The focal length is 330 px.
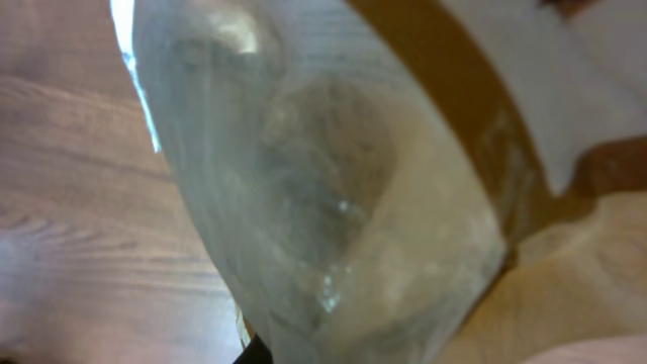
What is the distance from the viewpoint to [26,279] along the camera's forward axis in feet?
1.348

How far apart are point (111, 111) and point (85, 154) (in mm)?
61

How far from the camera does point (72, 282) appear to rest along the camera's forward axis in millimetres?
406

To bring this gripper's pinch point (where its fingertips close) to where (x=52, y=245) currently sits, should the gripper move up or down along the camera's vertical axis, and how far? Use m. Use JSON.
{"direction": "down", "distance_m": 0.045}

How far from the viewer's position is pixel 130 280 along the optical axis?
0.399 m

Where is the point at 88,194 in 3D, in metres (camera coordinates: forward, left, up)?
(0.389, 0.278, -0.017)

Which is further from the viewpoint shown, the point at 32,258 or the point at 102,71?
the point at 32,258

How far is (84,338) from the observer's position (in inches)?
16.32

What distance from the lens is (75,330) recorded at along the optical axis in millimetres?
414

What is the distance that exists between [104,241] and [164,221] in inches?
3.24

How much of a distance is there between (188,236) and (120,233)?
3.36 inches

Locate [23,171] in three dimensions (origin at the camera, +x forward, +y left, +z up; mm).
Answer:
(392, 358, 11)

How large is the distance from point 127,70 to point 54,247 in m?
0.238

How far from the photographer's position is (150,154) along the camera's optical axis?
37.7cm

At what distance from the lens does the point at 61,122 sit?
14.98 inches

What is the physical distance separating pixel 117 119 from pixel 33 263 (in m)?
0.217

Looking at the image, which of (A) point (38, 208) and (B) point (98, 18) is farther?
(A) point (38, 208)

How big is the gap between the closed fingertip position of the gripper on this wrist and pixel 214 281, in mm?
332

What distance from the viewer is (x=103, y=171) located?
0.384 metres

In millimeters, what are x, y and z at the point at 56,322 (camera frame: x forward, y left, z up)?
(415, 338, -181)

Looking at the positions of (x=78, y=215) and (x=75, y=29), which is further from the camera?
(x=78, y=215)

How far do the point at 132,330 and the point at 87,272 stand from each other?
9.1cm

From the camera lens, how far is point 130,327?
1.335 ft

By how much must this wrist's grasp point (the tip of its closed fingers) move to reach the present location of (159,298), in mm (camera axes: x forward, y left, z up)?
(304, 197, -110)
